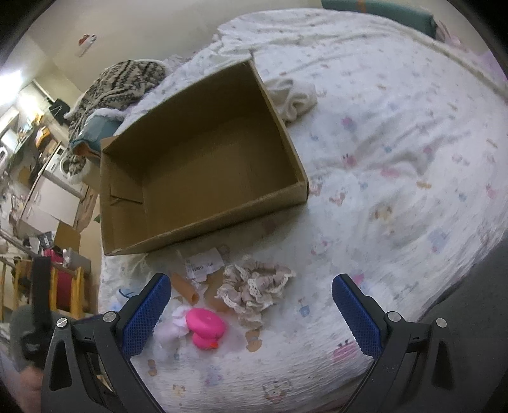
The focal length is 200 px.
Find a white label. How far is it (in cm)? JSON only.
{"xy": [202, 264], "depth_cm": 24.2}
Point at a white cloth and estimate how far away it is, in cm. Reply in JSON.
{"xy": [401, 145], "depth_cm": 20.5}
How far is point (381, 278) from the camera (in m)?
0.160
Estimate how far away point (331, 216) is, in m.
0.205
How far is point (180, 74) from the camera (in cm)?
69.9
